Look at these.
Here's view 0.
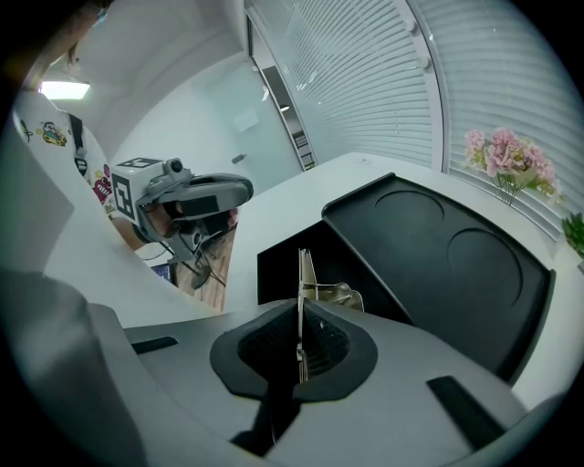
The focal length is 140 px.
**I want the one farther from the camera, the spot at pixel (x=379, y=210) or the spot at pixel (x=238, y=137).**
The spot at pixel (x=238, y=137)

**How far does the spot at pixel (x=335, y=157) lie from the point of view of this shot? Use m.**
About 0.882 m

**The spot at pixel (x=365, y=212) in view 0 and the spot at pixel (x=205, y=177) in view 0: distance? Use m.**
About 0.221 m

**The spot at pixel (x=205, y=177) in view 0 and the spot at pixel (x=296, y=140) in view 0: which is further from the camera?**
The spot at pixel (x=296, y=140) in view 0

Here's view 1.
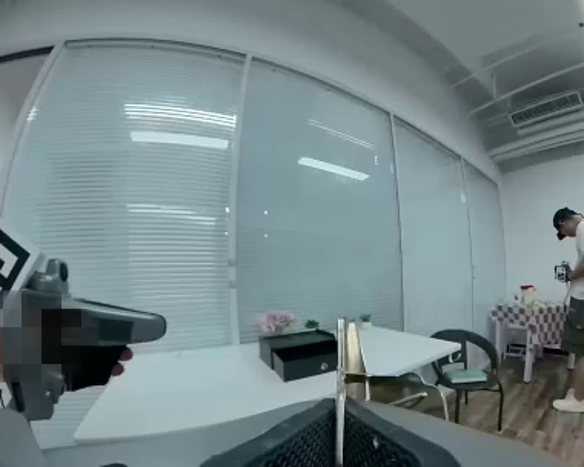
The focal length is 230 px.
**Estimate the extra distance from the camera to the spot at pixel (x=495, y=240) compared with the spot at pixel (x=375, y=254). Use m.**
About 0.938 m

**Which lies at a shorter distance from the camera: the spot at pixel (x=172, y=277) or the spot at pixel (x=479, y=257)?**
The spot at pixel (x=172, y=277)

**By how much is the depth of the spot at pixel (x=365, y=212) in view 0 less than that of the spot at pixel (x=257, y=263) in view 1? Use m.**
0.917 m

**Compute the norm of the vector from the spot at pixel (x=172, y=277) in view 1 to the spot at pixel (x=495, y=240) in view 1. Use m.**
About 3.394 m

